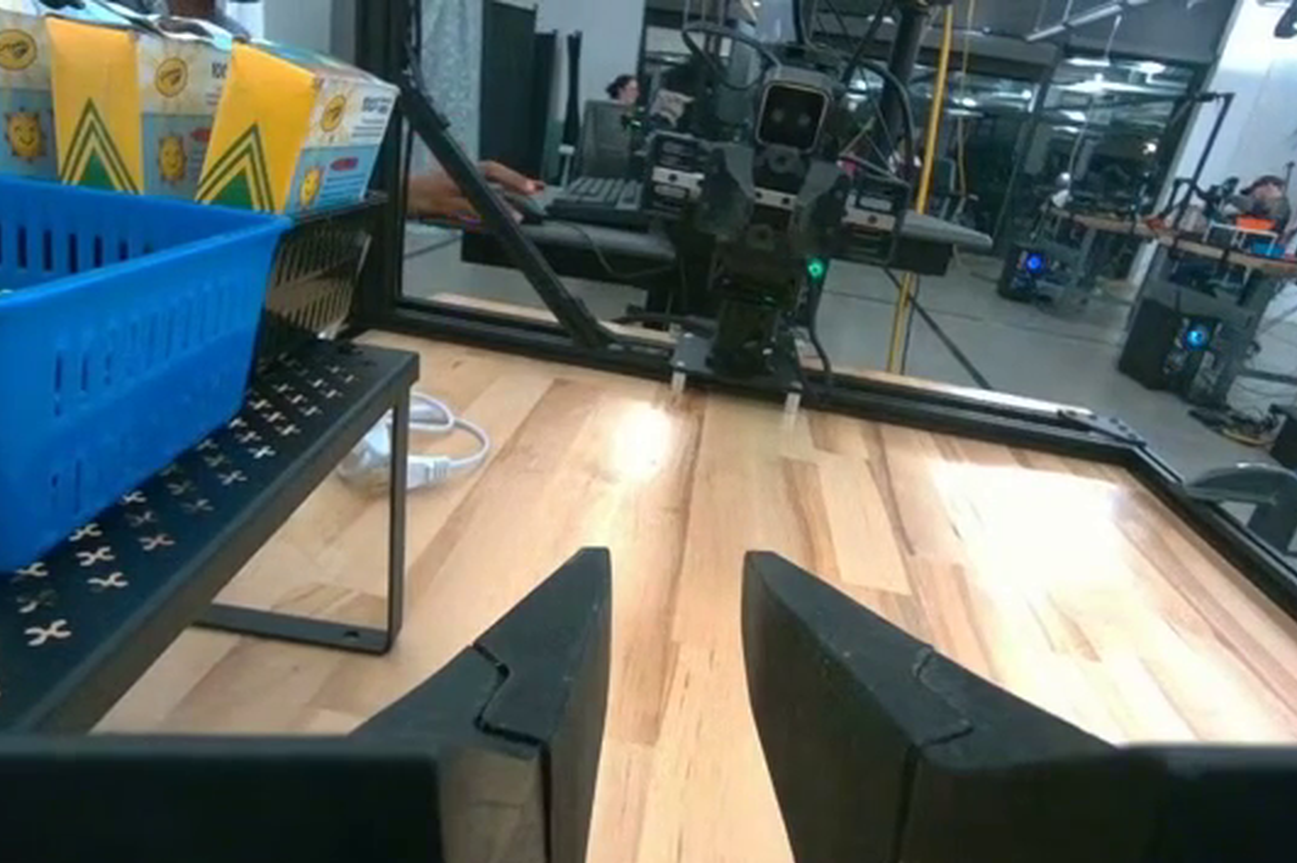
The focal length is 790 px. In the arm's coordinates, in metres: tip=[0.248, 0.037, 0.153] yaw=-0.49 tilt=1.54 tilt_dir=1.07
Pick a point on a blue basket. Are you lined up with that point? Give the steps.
Blue basket: at (28, 393)
Going straight down, the gripper lands: below the image
Error right in the image ≈ -0.111 m
Error up in the image ≈ 0.032 m
Image right, in the arm's axes = (cos(yaw), sin(yaw)) = (cos(-0.49), sin(-0.49)) = (0.882, -0.471)
Image up, in the arm's axes = (-sin(yaw), cos(yaw)) = (0.471, 0.882)
Move = error right * image right + error up * image up = -0.111 * (0.882, -0.471) + 0.032 * (0.471, 0.882) = (-0.083, 0.081) m
Goal = tip + move = (0.248, 0.037) + (-0.083, 0.081) = (0.165, 0.118) m
Length of the move = sqrt((-0.083)^2 + 0.081^2) = 0.116 m
Lined up (within 0.02 m)? 0.116 >= 0.02, so no
